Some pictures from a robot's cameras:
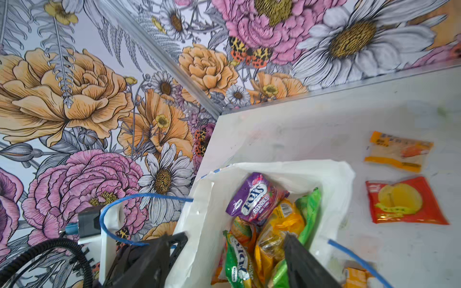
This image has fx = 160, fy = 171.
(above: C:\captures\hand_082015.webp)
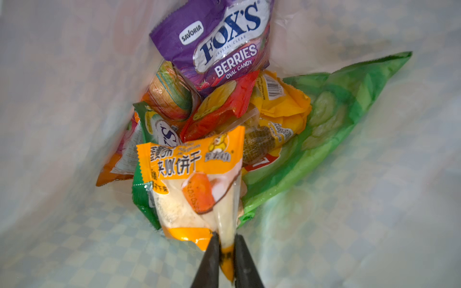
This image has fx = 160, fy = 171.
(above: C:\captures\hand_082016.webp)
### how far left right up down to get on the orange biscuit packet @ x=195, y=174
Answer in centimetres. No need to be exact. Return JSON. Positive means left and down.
{"left_cm": 2, "down_cm": -3}

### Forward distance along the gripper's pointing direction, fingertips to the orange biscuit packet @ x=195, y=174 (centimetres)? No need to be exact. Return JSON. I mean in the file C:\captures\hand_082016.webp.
{"value_cm": 2}

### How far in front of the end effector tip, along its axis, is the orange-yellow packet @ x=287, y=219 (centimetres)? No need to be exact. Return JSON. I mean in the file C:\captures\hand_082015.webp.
{"value_cm": 20}

